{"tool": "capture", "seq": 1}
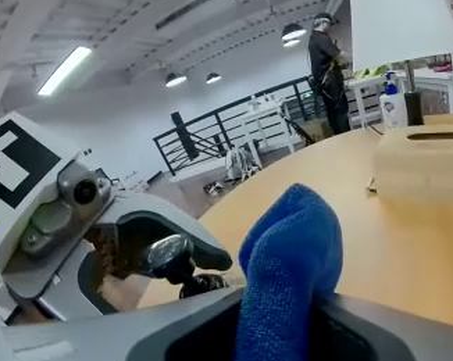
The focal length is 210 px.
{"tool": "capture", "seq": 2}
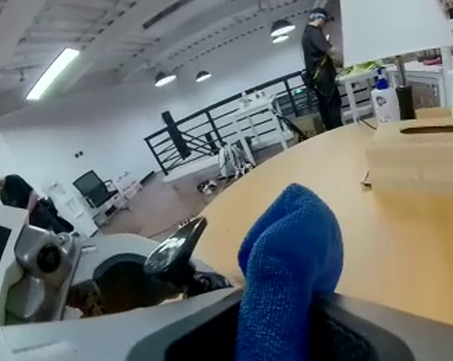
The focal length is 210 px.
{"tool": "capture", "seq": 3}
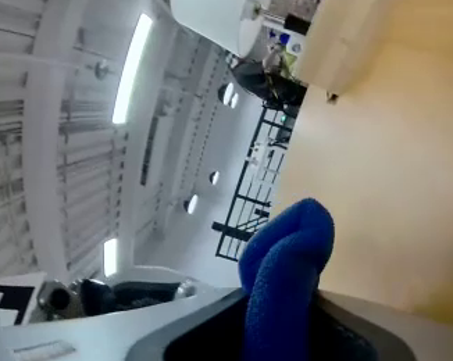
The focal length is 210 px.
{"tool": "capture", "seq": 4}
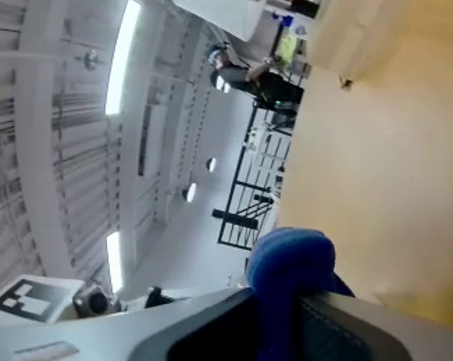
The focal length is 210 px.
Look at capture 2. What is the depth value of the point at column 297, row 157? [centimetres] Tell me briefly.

The depth is 56.3 cm.

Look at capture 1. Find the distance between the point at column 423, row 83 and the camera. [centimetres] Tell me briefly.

The depth is 107.5 cm.

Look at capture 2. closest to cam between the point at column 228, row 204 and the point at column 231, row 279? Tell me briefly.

Closer: the point at column 231, row 279

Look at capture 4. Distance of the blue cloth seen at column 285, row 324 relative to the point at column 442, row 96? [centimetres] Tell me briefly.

Approximately 19.3 cm.

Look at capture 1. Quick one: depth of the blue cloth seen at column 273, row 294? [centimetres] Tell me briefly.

It's 7.2 cm away.

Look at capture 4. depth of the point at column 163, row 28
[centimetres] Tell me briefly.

295.7 cm, roughly.

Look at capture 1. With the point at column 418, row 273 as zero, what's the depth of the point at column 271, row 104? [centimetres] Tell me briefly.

The point at column 271, row 104 is 232.4 cm farther back.

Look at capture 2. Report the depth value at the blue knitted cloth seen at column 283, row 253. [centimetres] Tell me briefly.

Looks like 8.2 cm.

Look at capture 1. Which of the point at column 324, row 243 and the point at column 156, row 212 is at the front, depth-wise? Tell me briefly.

That would be the point at column 324, row 243.

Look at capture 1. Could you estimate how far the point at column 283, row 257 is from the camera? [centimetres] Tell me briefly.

Somewhere near 8.0 cm.

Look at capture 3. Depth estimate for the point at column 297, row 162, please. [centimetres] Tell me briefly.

Approximately 44.6 cm.

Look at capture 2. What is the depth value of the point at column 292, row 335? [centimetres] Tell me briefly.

6.4 cm from the camera.

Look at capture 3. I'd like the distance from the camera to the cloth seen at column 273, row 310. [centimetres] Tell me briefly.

About 6.9 cm.

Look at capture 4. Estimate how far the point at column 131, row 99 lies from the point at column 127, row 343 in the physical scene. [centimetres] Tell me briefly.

About 369.3 cm, straight-line.

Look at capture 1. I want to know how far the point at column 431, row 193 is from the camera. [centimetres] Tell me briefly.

Somewhere near 20.8 cm.

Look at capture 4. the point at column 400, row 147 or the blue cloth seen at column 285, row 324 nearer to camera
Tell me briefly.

Should be the blue cloth seen at column 285, row 324.

